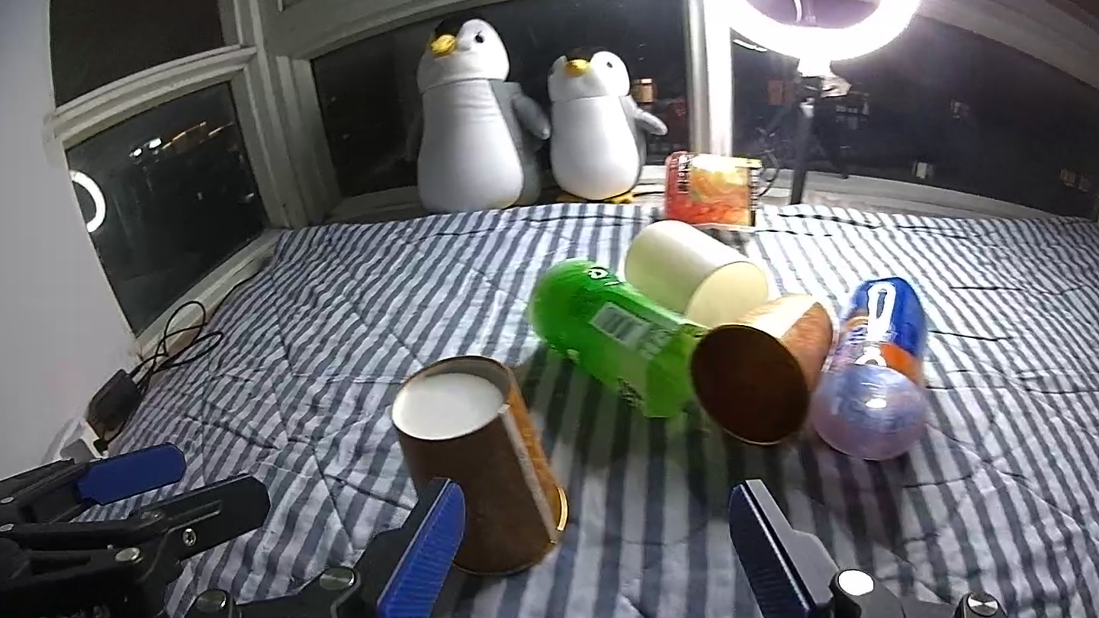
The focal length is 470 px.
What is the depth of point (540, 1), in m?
0.532
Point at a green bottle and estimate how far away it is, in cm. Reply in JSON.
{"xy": [632, 345], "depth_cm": 25.5}
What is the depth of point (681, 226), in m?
0.339
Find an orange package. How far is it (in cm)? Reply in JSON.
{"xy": [708, 190], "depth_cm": 44.1}
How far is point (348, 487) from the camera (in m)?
0.254
